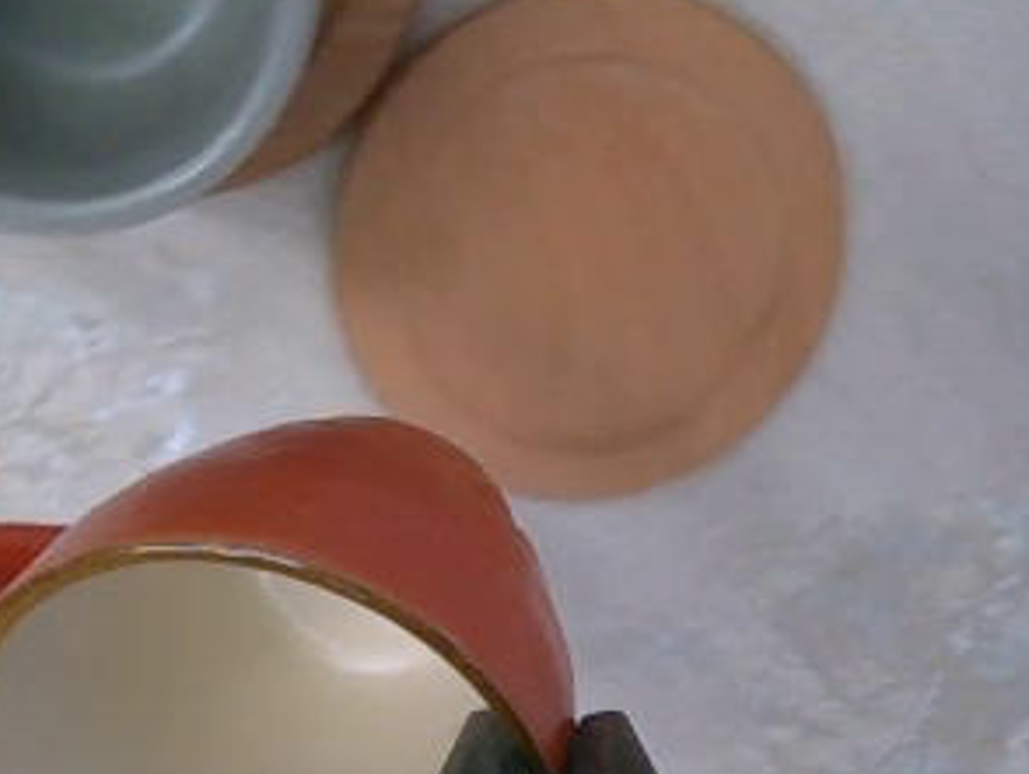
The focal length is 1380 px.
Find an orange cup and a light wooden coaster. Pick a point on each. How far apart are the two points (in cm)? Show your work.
Orange cup: at (208, 691), depth ≈ 17.0 cm
Light wooden coaster: at (589, 211), depth ≈ 23.3 cm
Offset across the image ≈ 9.1 cm
Depth offset = 23.3 − 17.0 = 6.3 cm
Straight-line distance = √(offset across the image² + depth offset²) = √(9.1² + 6.3²) = 11.1 cm
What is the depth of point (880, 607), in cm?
28.9
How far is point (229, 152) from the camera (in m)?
0.169
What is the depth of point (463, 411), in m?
0.247
